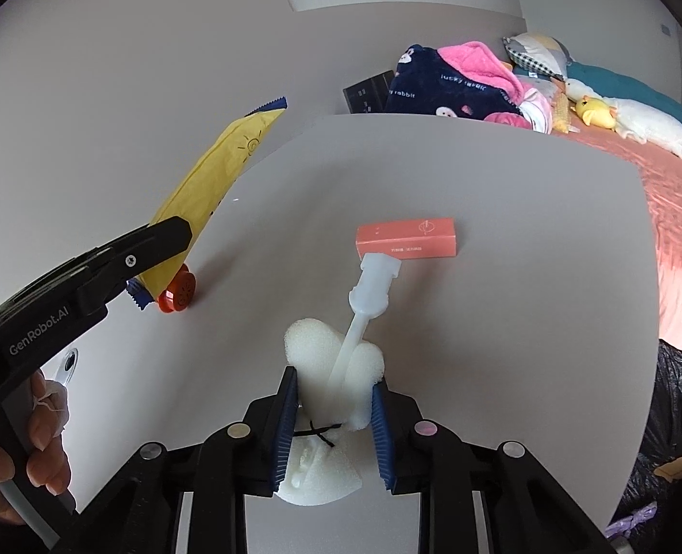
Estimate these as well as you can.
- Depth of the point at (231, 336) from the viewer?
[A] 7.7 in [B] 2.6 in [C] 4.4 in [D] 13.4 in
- [A]
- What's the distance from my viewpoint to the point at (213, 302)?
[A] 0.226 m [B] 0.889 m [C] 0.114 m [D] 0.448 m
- [A]
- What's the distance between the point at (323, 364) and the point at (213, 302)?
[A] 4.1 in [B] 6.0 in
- [B]
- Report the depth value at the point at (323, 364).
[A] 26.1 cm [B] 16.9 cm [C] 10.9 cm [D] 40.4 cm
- [C]
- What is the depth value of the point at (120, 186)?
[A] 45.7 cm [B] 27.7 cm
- [B]
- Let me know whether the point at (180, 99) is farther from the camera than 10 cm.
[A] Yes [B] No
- [A]
